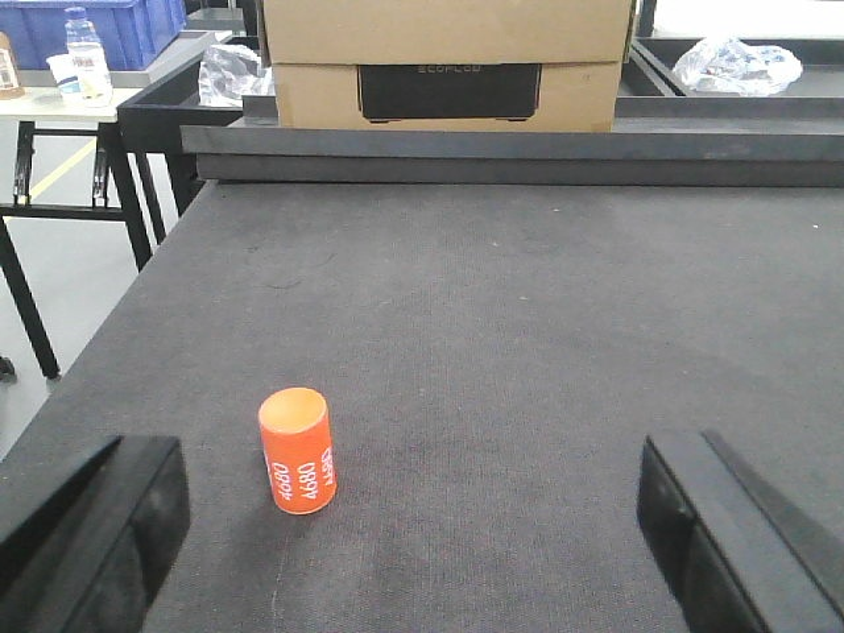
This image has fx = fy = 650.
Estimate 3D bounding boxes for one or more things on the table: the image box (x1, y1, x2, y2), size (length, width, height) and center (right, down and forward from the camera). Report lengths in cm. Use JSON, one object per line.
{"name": "orange cylindrical container", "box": [258, 388, 336, 514], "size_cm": [4.6, 3.9, 7.9], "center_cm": [-8.4, 9.7, 45.5]}

